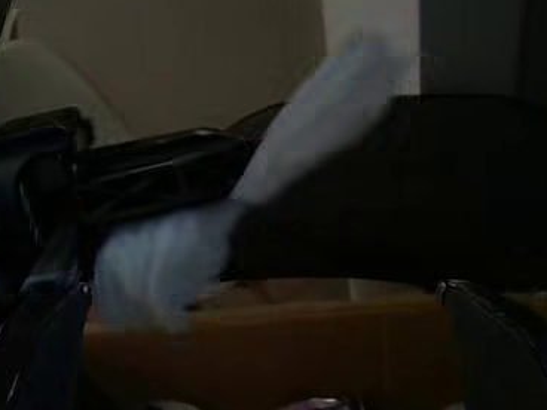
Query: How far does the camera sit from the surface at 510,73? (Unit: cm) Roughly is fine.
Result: 61 cm
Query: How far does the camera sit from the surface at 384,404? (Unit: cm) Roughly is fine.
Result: 54 cm
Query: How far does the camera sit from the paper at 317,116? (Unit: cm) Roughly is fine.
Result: 17 cm
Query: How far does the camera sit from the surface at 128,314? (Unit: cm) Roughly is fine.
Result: 18 cm
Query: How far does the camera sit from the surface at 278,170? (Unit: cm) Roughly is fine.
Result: 17 cm
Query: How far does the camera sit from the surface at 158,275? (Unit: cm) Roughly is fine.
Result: 18 cm
